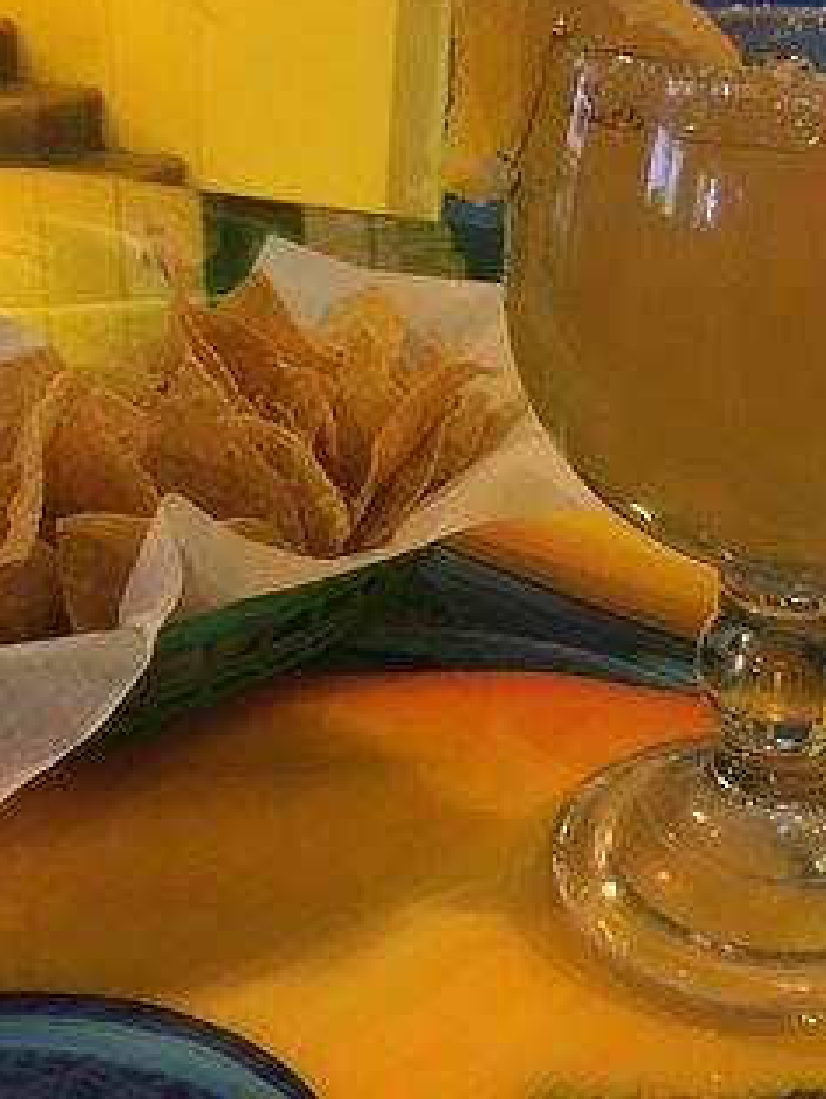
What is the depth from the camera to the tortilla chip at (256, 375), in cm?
63.7
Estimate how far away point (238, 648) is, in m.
0.544
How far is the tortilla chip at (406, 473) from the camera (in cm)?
60.6
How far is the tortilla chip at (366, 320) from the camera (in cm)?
70.3
